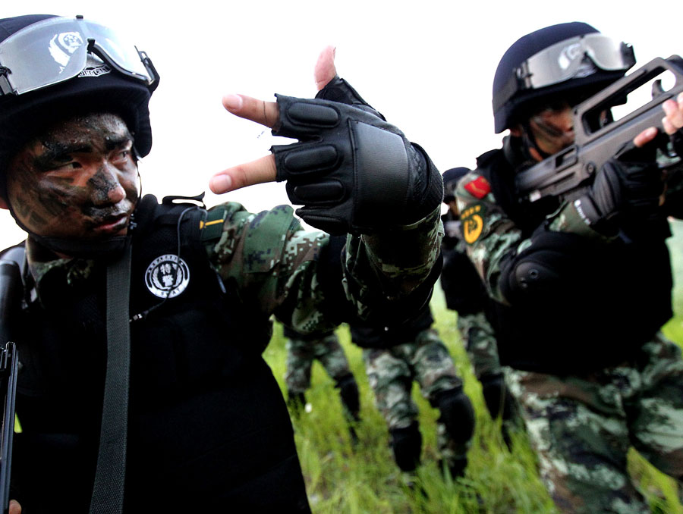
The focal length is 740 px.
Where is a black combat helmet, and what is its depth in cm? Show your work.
Position in the image: (555, 70)
Opposite edges: (493, 94), (624, 42)
Size in the image = √((624 − 493)² + (94 − 42)²) = 141 px
True size ≈ 27.8 cm
Depth = focal length × true size / size in the image = 740 × 27.8 / 141 = 145.9 cm
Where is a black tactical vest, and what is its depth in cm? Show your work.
Position in the image: (582, 293)
Opposite edges: (477, 161), (637, 358)
Size in the image = √((637 − 477)² + (358 − 161)²) = 254 px
True size ≈ 44.1 cm
Depth = focal length × true size / size in the image = 740 × 44.1 / 254 = 128.5 cm
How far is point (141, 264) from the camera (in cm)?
99.1
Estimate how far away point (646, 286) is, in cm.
127.4
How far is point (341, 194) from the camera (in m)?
0.767
